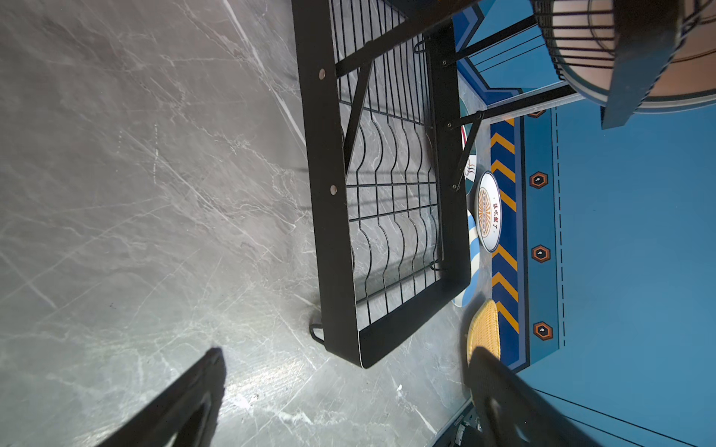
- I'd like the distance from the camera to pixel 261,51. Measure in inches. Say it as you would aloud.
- ten inches
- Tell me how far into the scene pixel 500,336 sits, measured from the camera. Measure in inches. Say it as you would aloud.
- thirty inches
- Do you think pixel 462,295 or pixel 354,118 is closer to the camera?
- pixel 354,118
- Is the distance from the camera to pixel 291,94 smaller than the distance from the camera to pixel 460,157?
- yes
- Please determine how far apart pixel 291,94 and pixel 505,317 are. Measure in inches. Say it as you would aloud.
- thirty-two inches
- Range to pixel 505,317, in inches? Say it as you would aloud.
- twenty-nine inches
